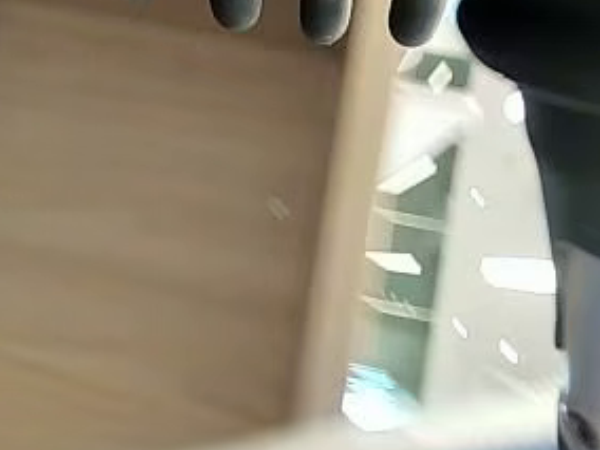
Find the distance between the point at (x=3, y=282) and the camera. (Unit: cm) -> About 58 centimetres.
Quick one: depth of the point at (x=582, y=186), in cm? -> About 7 centimetres.
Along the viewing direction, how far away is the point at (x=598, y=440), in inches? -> About 3 inches.
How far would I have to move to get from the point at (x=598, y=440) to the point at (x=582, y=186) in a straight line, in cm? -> About 3 centimetres.
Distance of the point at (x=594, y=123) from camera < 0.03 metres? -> No.
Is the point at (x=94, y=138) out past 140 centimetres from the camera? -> No.
